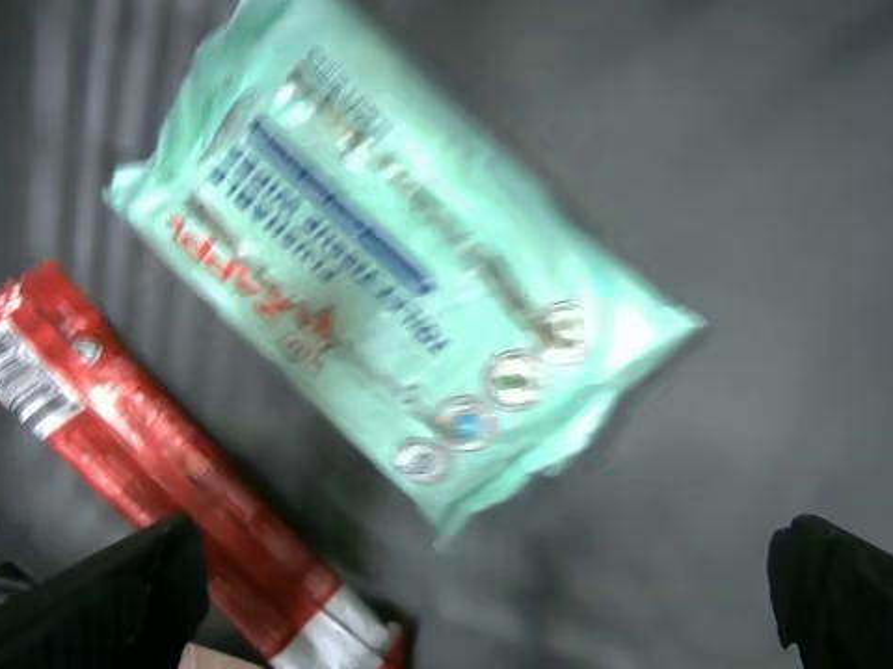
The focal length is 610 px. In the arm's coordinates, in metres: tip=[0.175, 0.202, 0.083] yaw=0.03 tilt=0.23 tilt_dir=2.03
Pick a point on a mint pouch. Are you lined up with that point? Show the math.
Mint pouch: at (402, 279)
Going straight down, the gripper lands at: (510, 435)
Gap right in the picture ≈ -0.024 m
Gap up in the picture ≈ 0.036 m
Picture right, in the arm's axes = (cos(yaw), sin(yaw)) = (cos(0.03), sin(0.03)) = (1.000, 0.030)
Picture up, in the arm's axes = (-sin(yaw), cos(yaw)) = (-0.030, 1.000)
Move = gap right * picture right + gap up * picture up = -0.024 * (1.000, 0.030) + 0.036 * (-0.030, 1.000) = (-0.025, 0.035) m
Target = tip + move = (0.175, 0.202) + (-0.025, 0.035) = (0.150, 0.237) m
Distance to move = sqrt((-0.025)^2 + 0.035^2) = 0.043 m
Lined up (within 0.02 m)? 0.043 >= 0.02, so no
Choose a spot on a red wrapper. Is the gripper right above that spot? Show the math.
Red wrapper: at (144, 485)
Going straight down, the gripper lands at: (510, 435)
Gap right in the picture ≈ -0.097 m
Gap up in the picture ≈ -0.022 m
Picture right, in the arm's axes = (cos(yaw), sin(yaw)) = (cos(0.03), sin(0.03)) = (1.000, 0.030)
Picture up, in the arm's axes = (-sin(yaw), cos(yaw)) = (-0.030, 1.000)
Move = gap right * picture right + gap up * picture up = -0.097 * (1.000, 0.030) + (-0.022) * (-0.030, 1.000) = (-0.096, -0.025) m
Target = tip + move = (0.175, 0.202) + (-0.096, -0.025) = (0.079, 0.177) m
Distance to move = sqrt((-0.096)^2 + (-0.025)^2) = 0.099 m
Lined up (within 0.02 m)? 0.099 >= 0.02, so no
